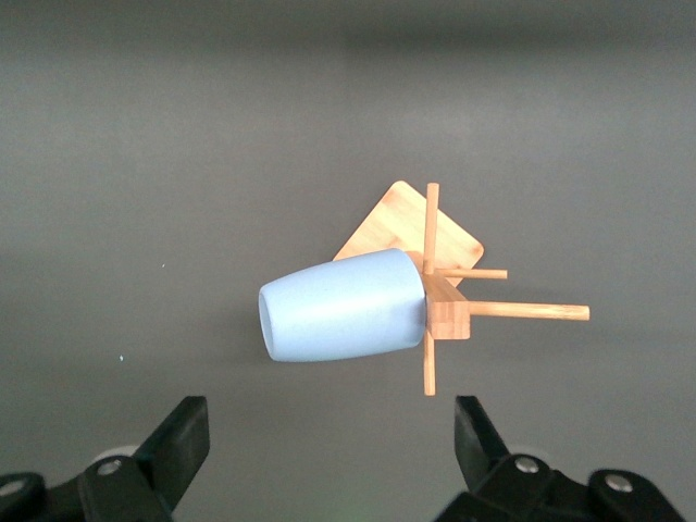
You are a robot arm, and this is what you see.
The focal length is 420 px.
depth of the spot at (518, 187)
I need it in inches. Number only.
23.2
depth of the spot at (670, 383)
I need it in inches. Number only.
24.0
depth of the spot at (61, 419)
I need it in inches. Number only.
25.9
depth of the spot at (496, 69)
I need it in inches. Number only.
22.6
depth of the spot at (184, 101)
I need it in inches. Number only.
23.5
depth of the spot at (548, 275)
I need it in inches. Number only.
23.7
